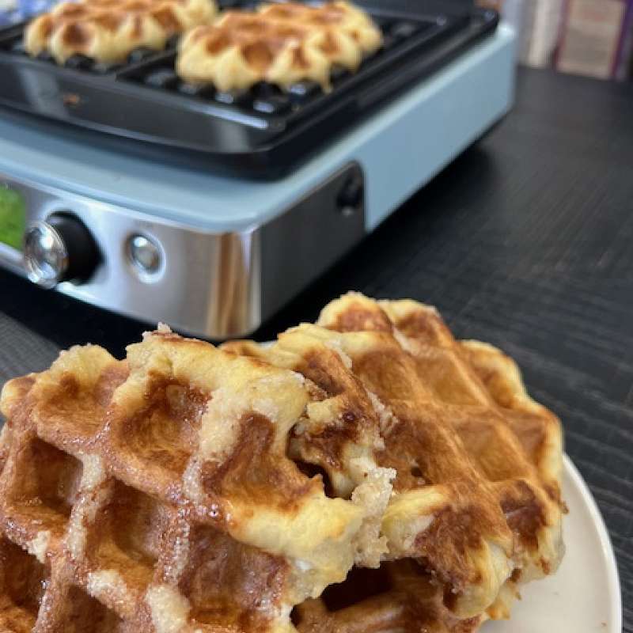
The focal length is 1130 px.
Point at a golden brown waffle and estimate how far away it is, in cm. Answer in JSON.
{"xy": [446, 449], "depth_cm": 37.6}
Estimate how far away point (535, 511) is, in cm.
37.0
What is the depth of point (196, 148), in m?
0.46
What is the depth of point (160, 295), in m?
0.47
